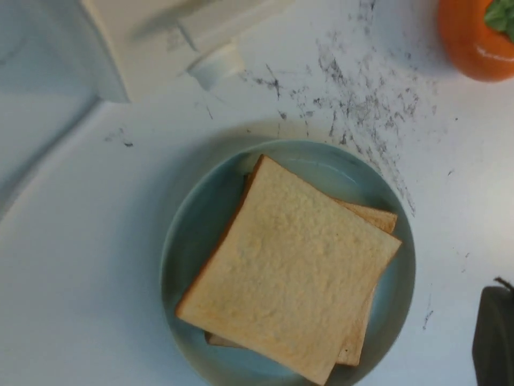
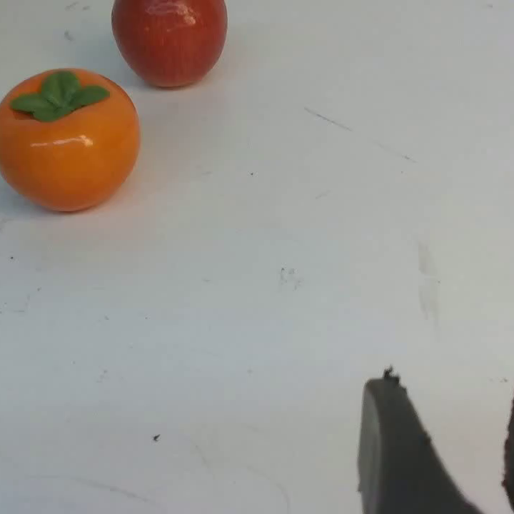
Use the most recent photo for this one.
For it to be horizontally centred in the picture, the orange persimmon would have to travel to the right.
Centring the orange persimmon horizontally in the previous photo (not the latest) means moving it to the left.
